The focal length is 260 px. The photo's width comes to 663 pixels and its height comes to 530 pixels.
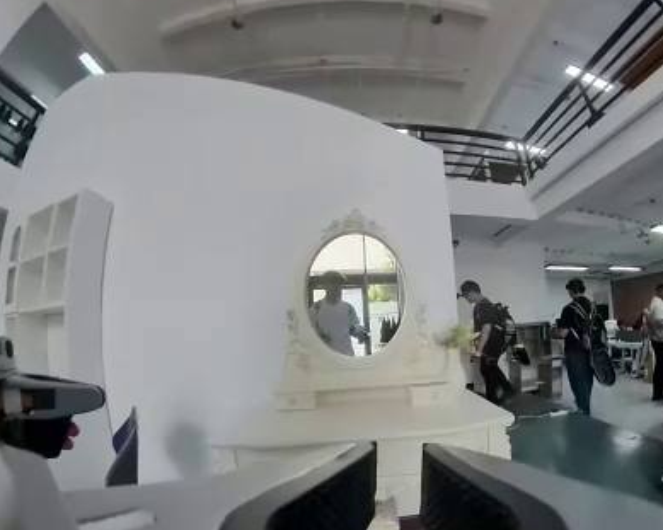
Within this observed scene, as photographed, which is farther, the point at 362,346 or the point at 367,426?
the point at 362,346

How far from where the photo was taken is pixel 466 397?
823 millimetres

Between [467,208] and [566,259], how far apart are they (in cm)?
296.7

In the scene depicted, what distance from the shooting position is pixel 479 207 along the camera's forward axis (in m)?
2.745

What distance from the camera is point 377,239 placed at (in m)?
1.210

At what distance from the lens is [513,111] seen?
3724 mm

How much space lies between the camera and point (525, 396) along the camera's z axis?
2.641m

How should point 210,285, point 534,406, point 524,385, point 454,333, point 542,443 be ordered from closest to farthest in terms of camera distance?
point 454,333
point 210,285
point 542,443
point 534,406
point 524,385

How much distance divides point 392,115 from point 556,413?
5.793 metres

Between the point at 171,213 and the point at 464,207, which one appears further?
the point at 464,207

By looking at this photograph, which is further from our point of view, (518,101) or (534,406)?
(518,101)

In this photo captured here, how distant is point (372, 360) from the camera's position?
1056 millimetres

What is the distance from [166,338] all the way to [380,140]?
56.44 inches

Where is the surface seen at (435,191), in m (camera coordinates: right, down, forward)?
(0.516, -0.396, 1.266)

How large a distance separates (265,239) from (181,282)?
1.420 ft

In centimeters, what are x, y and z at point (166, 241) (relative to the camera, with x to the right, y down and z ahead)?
(-79.2, -13.6, 121.6)

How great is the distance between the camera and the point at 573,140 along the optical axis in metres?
1.832

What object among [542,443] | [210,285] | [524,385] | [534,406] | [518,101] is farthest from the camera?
[518,101]

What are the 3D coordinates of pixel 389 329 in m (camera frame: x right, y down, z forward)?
(0.254, 0.288, 1.110)

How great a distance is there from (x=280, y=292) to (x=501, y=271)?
3.687 m

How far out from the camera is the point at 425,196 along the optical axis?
4.122ft

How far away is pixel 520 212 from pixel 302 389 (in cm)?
320.3

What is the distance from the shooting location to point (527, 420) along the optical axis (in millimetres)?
1881
